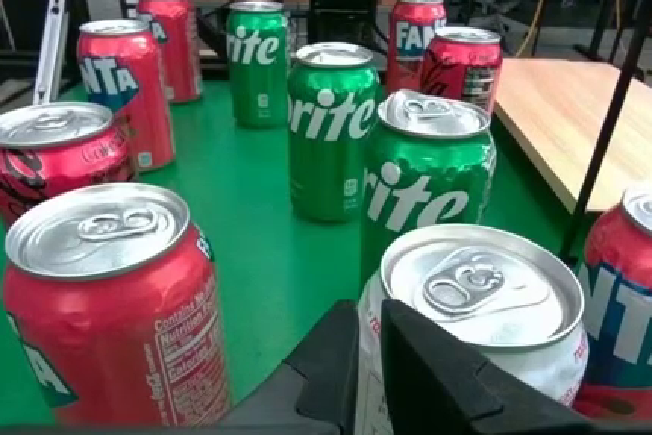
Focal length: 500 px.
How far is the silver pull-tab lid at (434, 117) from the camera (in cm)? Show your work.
Real size: about 5.4 cm
Edge pixels: (380, 106), (485, 128)
Size in the image = sqrt((485 - 380)^2 + (128 - 106)^2) = 107 px
Distance from the camera = focal length * real size / size in the image = 500 * 5.4 / 107 = 25.2 cm
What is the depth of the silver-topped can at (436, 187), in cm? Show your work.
Real size: about 6.3 cm
Edge pixels: (364, 183), (488, 191)
Size in the image = sqrt((488 - 364)^2 + (191 - 183)^2) = 124 px
Distance from the camera = focal length * real size / size in the image = 500 * 6.3 / 124 = 25.4 cm
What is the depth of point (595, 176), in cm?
32.4
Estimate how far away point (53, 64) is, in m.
0.62
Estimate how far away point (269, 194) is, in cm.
45.4
